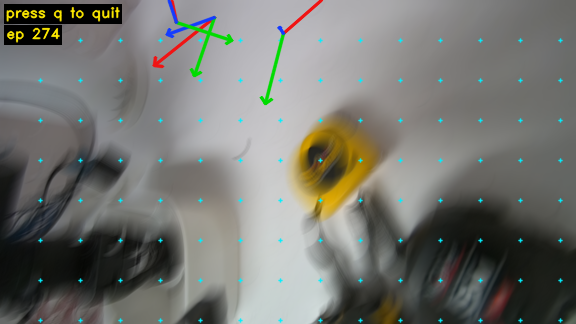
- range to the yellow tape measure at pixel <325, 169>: 0.175 meters.
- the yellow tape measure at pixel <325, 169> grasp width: 0.057 meters.
